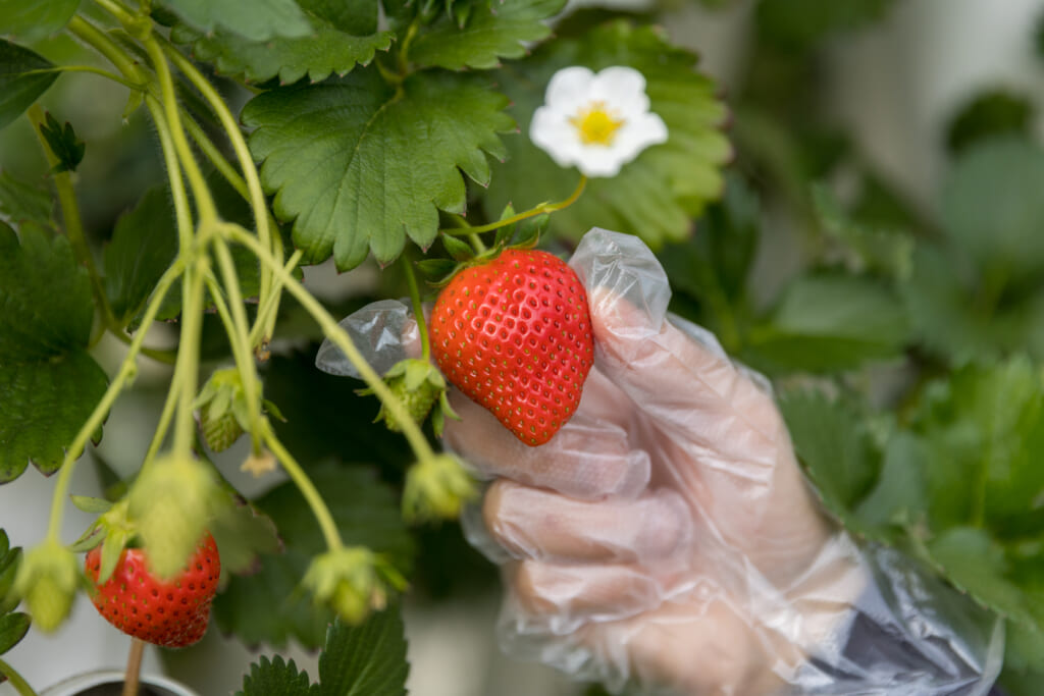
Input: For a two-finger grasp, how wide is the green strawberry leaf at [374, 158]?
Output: 6.1 centimeters.
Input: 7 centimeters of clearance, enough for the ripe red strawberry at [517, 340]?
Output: Yes.
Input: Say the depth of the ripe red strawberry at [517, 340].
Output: 29.2 centimeters.
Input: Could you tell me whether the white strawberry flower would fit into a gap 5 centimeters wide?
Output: Yes.
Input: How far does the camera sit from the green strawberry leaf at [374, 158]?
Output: 31.1 centimeters.
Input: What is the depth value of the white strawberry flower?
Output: 32.6 centimeters.
